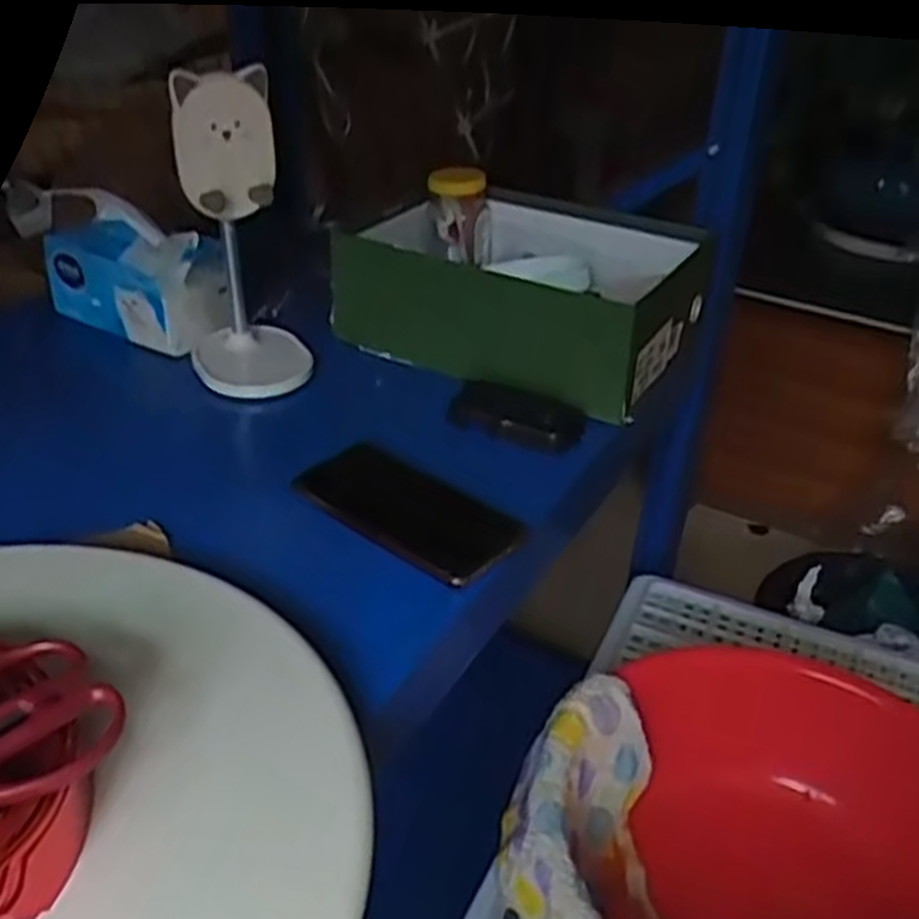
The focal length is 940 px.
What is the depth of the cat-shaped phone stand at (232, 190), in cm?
79.0
